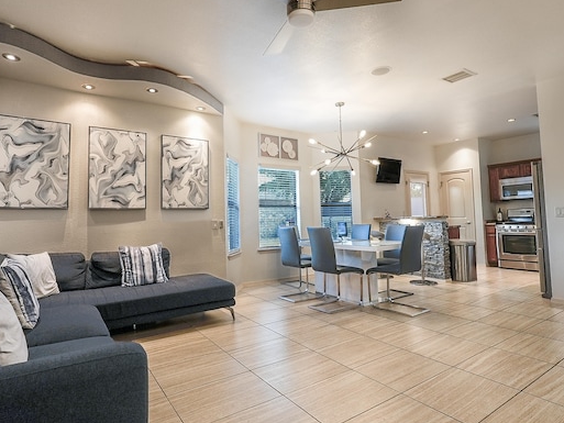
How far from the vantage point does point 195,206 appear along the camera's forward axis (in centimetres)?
439

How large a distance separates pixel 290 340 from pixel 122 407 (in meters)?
2.04

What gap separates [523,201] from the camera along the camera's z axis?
745cm

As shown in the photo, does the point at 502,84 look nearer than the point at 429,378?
No

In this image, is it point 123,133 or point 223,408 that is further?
point 123,133

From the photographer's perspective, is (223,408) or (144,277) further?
(144,277)

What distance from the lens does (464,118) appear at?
237 inches

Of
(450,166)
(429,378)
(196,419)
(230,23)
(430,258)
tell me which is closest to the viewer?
(196,419)

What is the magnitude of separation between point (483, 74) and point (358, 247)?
269 centimetres

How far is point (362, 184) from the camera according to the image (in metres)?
6.78

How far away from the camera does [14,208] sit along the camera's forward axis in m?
3.24

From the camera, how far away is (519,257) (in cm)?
686

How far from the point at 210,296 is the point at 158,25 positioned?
8.94 feet

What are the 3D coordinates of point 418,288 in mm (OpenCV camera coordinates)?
(2193, 1241, 5360)

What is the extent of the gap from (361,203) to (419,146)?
2.55 m

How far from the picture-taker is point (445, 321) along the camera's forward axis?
364 cm

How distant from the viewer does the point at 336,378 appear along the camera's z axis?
92.8 inches

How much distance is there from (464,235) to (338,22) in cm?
660

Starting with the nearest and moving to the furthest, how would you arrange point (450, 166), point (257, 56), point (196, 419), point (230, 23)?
point (196, 419), point (230, 23), point (257, 56), point (450, 166)

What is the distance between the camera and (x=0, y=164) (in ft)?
10.4

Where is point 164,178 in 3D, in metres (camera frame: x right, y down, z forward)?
(-1.58, -0.44, 4.17)

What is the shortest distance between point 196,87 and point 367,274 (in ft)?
10.9

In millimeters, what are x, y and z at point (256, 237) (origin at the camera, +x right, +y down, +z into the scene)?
(-477, 475, 5828)
